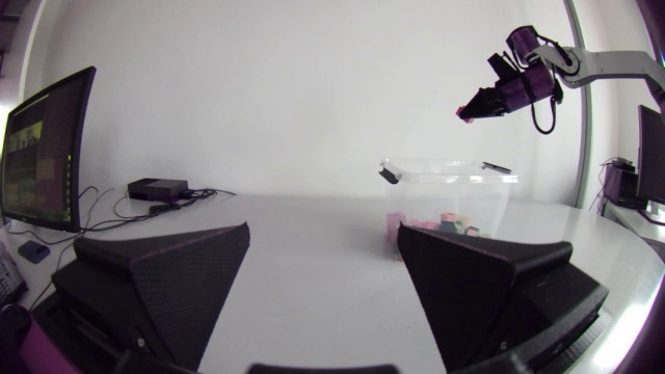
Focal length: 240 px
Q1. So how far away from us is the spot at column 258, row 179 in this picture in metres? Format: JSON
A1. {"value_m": 0.81}

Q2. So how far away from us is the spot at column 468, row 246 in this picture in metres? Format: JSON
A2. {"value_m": 0.06}

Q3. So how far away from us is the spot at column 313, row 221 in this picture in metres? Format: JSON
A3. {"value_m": 0.61}

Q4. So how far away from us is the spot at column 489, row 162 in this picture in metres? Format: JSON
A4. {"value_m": 0.78}

